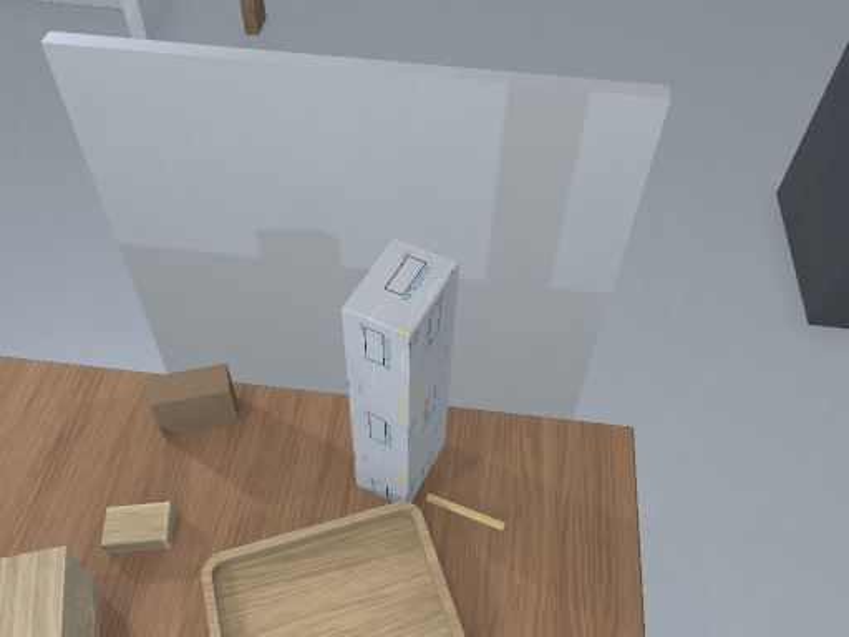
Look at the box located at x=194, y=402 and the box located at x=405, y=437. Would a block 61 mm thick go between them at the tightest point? Yes
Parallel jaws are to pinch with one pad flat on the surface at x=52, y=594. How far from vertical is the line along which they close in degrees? 0 degrees
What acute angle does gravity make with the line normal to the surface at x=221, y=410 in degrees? 90 degrees
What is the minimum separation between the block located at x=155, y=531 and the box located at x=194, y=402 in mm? 70 mm
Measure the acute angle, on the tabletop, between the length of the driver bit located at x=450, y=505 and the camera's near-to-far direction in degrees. 69 degrees
